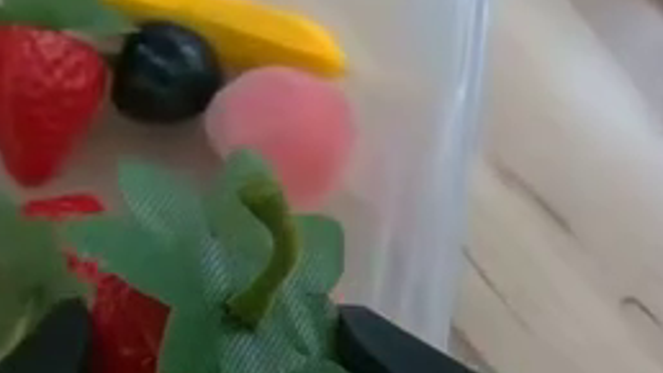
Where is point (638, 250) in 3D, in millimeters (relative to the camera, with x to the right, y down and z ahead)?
(72, 16, 220)

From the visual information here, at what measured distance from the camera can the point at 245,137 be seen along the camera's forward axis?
0.17 m

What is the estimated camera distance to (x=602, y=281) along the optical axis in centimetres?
21.5

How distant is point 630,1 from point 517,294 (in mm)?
94

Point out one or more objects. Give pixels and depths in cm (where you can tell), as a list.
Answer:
- tupperware (427, 21)
- strawberry (196, 356): 8.8 cm

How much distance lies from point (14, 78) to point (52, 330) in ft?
0.29

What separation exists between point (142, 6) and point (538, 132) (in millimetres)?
104

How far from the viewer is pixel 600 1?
0.808ft

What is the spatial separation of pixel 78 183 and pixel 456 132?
8.5 centimetres

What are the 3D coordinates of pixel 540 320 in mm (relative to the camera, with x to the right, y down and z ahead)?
(47, 31, 207)

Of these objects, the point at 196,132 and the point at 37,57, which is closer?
the point at 37,57

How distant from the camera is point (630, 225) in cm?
22.2

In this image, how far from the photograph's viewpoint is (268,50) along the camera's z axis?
0.20 m

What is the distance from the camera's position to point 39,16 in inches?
6.65

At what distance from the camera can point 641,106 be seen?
9.30 inches

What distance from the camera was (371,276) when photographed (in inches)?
7.85

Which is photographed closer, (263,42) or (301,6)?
(263,42)

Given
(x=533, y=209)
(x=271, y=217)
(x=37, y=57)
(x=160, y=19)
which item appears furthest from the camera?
(x=533, y=209)
